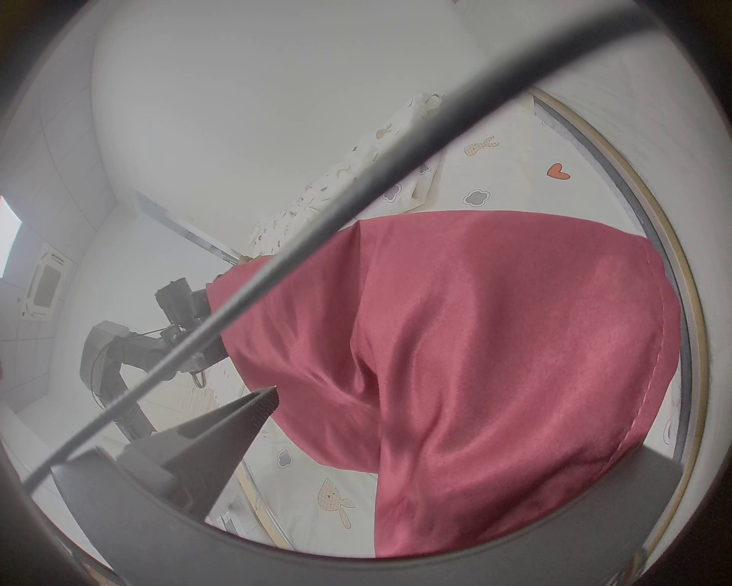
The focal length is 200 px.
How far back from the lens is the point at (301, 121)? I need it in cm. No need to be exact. 76 cm
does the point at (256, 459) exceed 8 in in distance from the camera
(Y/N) Y
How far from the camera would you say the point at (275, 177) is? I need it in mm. 1123 mm
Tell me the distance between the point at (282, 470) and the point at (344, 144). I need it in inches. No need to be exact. 49 in
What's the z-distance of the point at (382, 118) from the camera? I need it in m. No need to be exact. 0.69 m
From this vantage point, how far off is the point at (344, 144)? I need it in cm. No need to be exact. 84 cm
